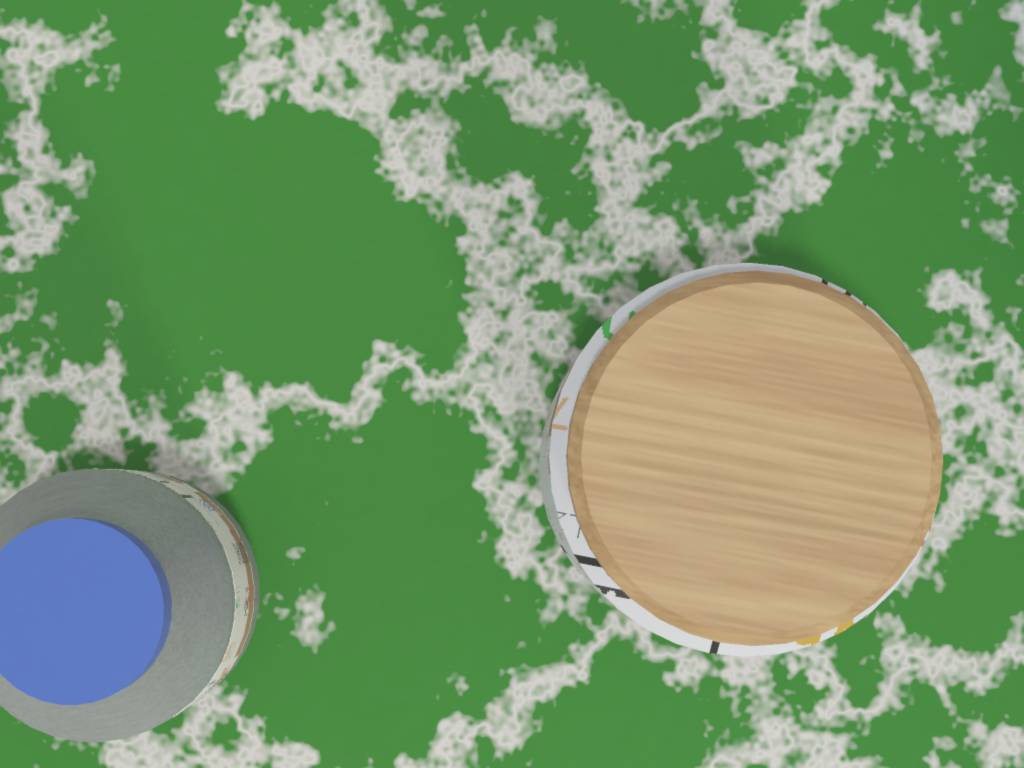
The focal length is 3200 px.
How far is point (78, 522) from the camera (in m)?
0.515
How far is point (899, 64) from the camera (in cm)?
61.9
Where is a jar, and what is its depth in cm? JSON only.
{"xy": [743, 460], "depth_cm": 48.7}
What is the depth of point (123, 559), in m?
0.515
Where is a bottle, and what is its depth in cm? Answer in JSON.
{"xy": [118, 601], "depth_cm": 51.4}
